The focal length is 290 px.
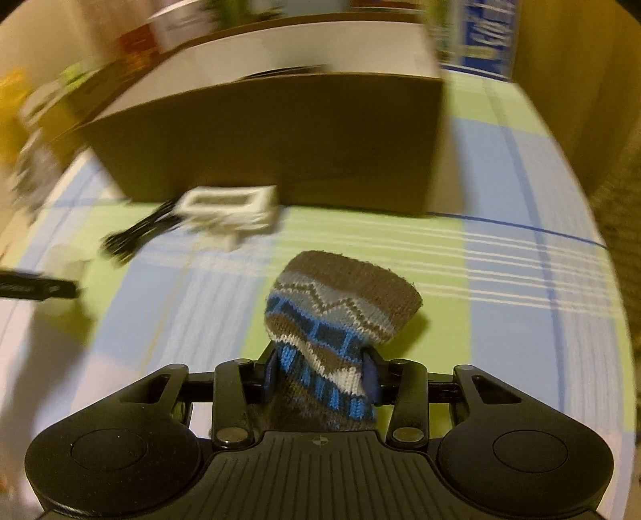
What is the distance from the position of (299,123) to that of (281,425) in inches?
6.91

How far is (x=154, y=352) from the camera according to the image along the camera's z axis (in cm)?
19.8

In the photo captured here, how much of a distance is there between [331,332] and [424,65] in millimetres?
317

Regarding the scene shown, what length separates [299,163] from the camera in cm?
21.1

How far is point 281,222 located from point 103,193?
0.29m

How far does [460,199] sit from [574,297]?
0.434 feet

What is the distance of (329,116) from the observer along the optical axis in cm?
17.0

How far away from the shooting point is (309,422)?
0.369 feet

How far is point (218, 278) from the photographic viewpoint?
8.93 inches

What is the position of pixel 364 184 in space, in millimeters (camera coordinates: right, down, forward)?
(33, -69, 216)

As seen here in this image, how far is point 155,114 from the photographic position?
18.2cm

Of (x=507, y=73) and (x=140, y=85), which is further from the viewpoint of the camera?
(x=507, y=73)

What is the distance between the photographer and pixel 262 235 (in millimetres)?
244

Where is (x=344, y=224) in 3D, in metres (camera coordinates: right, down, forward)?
(0.019, -0.042, 0.239)

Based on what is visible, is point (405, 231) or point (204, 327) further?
point (405, 231)

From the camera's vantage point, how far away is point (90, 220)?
30.0 cm

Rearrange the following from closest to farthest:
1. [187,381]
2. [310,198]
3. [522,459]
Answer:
[522,459] → [187,381] → [310,198]

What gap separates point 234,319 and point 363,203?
0.13 meters

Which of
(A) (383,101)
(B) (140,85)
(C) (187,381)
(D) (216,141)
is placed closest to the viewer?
(C) (187,381)

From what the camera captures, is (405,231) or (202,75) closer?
(405,231)

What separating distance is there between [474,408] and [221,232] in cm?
21.9

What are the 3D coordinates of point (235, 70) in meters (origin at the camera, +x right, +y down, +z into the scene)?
(-0.127, -0.310, 0.359)

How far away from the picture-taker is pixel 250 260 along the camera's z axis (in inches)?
9.16
